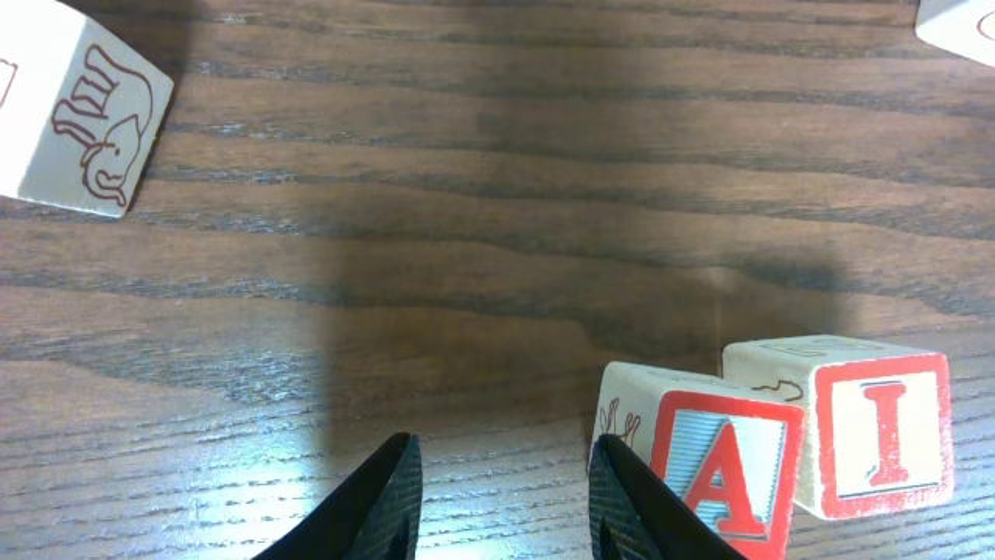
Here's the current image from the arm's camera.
Question: Does the cube at (729, 469) lie on the left-hand or right-hand side of the gripper?
Answer: Should be right.

